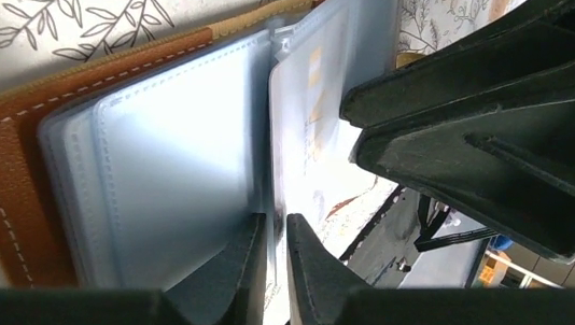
Comparing point x=38, y=191 with point x=527, y=30, the nearer to the camera is point x=38, y=191.
Point x=232, y=4 appears at a camera distance of 0.118 meters.
distance from point x=527, y=30 to point x=232, y=4 is roughly 0.108 meters
From where the picture was taken, point x=569, y=257 is about 0.149 meters away.
Straight-line distance, point x=104, y=253 to point x=38, y=191: 0.021 meters.
The range from the camera to point x=527, y=80 is 0.136 meters.
